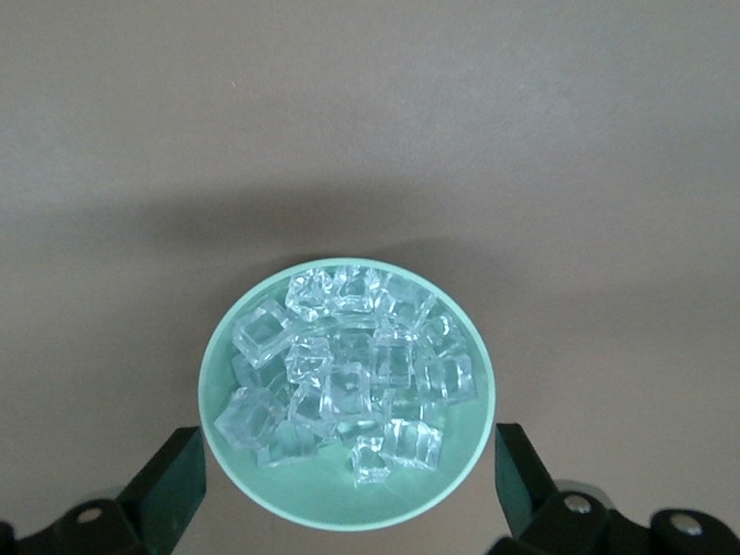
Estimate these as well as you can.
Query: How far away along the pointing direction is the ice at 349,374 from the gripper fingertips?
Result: 7.6 cm.
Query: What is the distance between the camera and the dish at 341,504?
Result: 24.5 cm.
